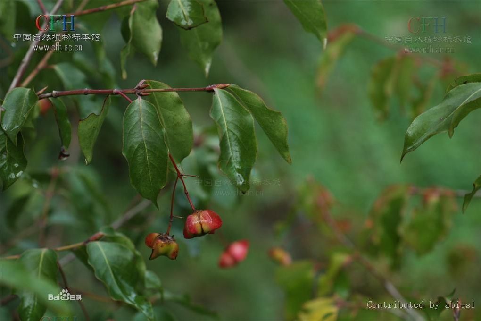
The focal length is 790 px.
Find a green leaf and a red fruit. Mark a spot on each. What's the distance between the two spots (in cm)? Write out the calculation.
Green leaf: pixel (145, 148), depth ≈ 28.3 cm
Red fruit: pixel (201, 223), depth ≈ 29.1 cm
Gap across the image ≈ 3.4 cm
Depth gap = 29.1 − 28.3 = 0.8 cm
Distance = √(gap across the image² + depth gap²) = √(3.4² + 0.8²) = 3.5 cm
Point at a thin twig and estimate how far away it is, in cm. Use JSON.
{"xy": [130, 91], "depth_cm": 28.2}
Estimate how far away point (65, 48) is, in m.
0.386
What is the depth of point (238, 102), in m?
0.287
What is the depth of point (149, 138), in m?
0.283
